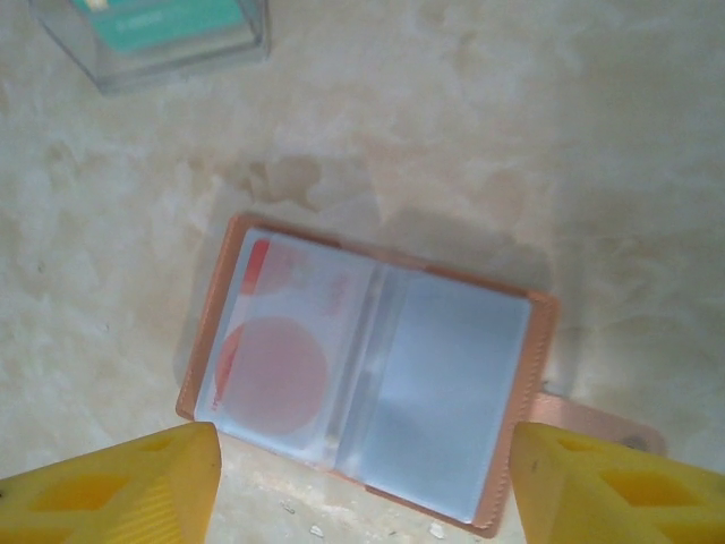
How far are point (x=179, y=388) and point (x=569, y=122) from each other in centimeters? about 22.7 centimetres
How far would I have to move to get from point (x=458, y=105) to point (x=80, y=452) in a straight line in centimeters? about 26.4 centimetres
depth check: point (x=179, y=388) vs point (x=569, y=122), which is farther point (x=179, y=388)
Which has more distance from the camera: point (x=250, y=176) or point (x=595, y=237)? point (x=250, y=176)
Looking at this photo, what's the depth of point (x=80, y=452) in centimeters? about 23.7 centimetres
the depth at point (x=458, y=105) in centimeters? about 20.9 centimetres
